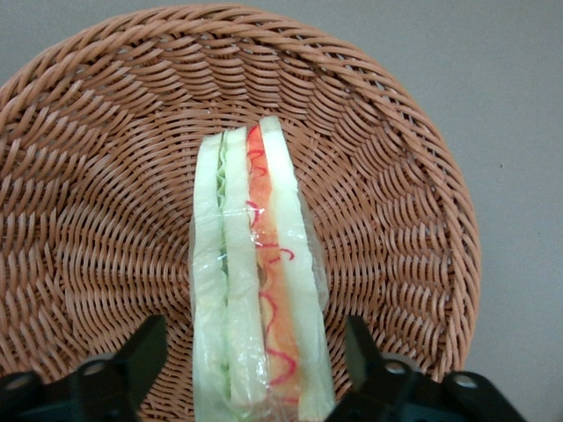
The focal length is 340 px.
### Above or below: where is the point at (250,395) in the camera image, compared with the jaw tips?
below

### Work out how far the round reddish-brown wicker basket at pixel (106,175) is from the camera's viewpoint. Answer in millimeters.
215mm

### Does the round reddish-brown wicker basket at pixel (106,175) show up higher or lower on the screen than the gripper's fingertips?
higher

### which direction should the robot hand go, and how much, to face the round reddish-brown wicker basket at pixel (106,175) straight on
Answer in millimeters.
left 100mm, then up 68mm

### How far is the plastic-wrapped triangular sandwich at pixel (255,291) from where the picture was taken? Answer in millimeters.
128mm

